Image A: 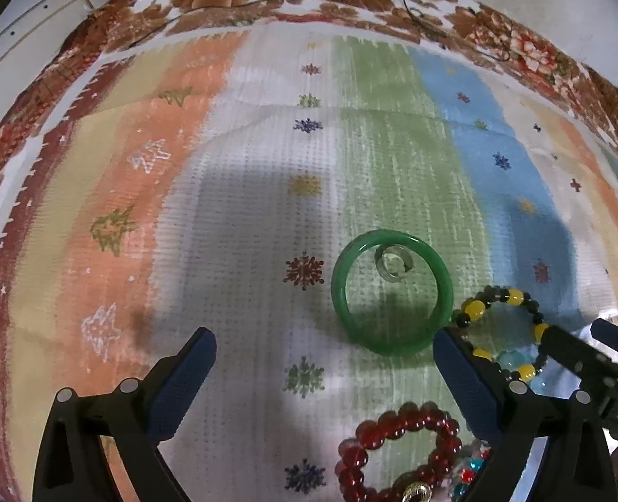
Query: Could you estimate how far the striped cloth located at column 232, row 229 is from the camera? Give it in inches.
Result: approximately 6.4 inches
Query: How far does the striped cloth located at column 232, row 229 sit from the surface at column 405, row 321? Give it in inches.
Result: approximately 4.6 inches
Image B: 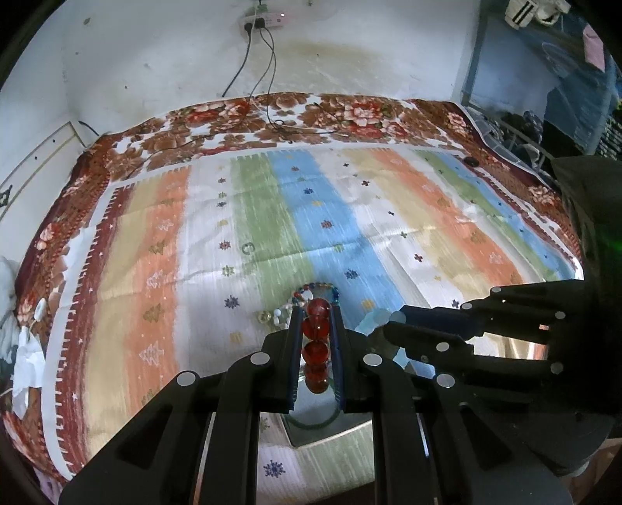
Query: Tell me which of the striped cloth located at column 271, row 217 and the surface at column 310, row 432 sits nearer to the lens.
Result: the surface at column 310, row 432
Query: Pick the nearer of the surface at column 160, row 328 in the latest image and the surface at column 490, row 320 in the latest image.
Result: the surface at column 490, row 320 in the latest image
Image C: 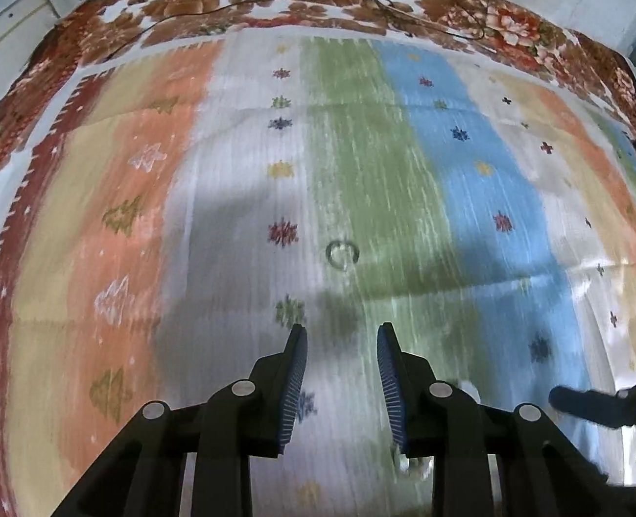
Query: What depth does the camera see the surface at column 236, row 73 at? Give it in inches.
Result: approximately 12.3 inches
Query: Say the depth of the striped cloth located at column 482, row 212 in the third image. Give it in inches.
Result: approximately 9.4 inches
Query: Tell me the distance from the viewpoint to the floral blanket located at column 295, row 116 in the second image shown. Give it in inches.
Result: approximately 33.0 inches
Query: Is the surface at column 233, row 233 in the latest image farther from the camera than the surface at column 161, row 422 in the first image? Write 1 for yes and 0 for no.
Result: 1
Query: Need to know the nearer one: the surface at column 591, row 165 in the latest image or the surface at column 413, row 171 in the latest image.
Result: the surface at column 413, row 171 in the latest image
